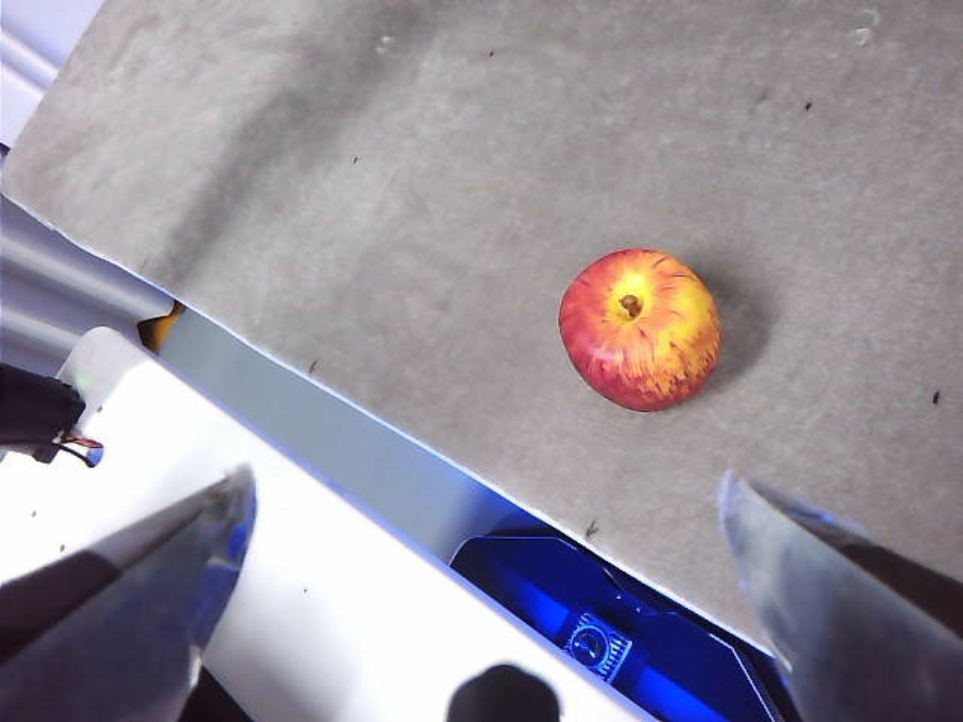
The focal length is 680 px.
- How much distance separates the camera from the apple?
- 11.4in
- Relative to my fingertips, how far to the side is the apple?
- right by 2.5in
